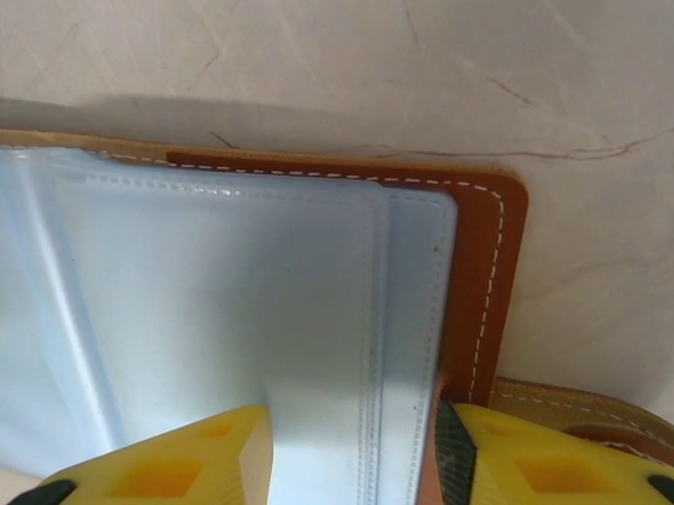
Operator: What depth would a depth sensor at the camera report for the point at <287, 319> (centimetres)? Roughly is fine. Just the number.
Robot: 8
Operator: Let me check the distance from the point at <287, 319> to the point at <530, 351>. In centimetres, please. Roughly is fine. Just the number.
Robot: 4
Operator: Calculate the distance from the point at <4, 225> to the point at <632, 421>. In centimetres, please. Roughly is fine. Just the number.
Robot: 12
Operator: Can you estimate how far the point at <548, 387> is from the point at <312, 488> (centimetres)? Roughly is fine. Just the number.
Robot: 5
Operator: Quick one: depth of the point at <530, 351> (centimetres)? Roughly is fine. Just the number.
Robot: 9
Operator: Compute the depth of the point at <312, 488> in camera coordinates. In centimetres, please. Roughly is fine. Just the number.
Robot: 10
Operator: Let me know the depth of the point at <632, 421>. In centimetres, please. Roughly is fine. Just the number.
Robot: 8
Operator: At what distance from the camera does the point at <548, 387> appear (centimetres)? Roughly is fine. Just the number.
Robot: 9
